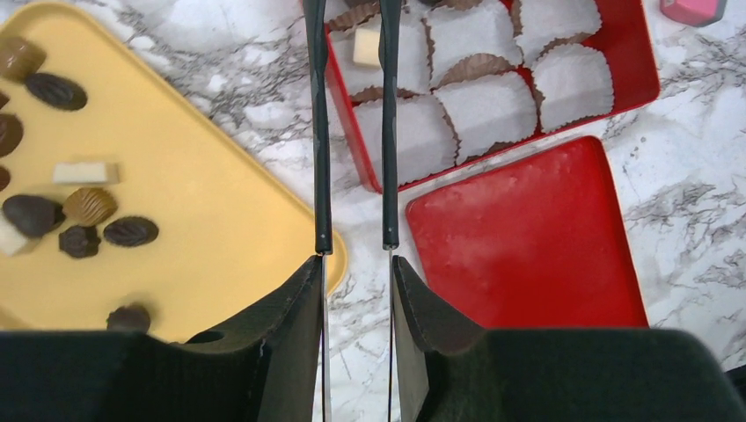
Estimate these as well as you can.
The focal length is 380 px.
The gripper must shift which way to line up with the red box at pixel <620, 40>, left or right?
A) right B) left
A)
How far apart sideways are the gripper tips and the yellow tray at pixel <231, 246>, and in what direction?
A) 113 mm left B) 113 mm right
A)
